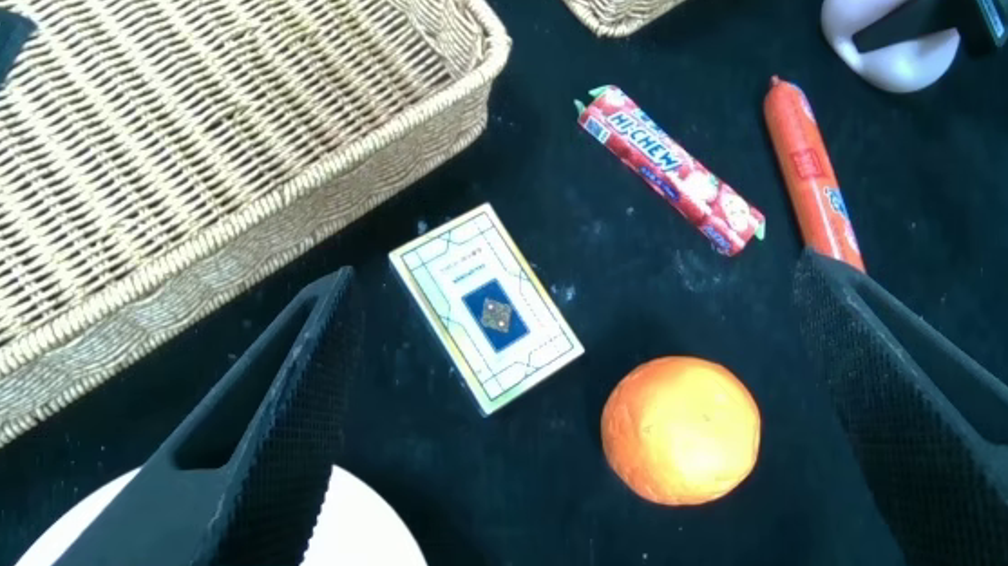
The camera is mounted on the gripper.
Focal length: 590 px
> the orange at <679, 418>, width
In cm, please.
about 6.9 cm
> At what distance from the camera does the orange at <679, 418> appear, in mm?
about 250 mm
